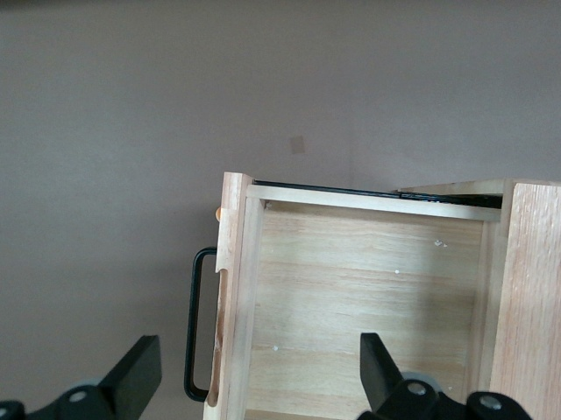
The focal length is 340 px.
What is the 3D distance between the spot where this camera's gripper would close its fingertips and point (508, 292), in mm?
235

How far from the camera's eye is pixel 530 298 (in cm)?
28.3

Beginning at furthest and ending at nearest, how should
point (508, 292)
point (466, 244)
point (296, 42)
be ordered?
1. point (296, 42)
2. point (466, 244)
3. point (508, 292)

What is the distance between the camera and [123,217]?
24.39 inches

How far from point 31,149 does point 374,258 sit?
0.63 m

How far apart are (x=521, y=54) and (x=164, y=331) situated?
2.644ft

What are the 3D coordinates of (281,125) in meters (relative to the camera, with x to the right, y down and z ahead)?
(-0.002, -0.160, 0.606)

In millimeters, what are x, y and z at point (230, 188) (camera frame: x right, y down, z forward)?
(-48, -24, 306)

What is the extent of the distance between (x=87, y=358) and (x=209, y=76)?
56.9 centimetres

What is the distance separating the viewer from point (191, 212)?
2.020ft

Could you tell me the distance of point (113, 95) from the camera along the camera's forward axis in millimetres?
611

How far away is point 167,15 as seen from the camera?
602 mm

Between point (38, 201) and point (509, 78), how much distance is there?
2.875ft

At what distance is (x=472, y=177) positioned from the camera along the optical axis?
60.1 cm

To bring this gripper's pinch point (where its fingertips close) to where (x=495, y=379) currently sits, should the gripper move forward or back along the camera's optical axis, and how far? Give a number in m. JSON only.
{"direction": "forward", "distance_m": 0.124}

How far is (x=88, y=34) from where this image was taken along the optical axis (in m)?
0.61

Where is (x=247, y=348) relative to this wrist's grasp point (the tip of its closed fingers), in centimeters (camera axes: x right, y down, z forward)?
(-2.9, 10.2, 22.8)

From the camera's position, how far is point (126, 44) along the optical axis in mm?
607

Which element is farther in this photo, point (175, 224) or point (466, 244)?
point (175, 224)

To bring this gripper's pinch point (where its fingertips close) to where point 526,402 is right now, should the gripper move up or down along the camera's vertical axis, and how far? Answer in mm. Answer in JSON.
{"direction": "down", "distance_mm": 107}

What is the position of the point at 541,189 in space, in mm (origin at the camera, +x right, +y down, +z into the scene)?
(213, -21, 279)

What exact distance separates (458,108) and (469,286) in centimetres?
34.8

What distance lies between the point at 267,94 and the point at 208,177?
7.19 inches

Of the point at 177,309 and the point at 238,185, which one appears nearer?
the point at 238,185

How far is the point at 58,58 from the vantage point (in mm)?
611

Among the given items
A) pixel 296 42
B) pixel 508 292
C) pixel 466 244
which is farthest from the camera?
pixel 296 42

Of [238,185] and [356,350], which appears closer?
[238,185]
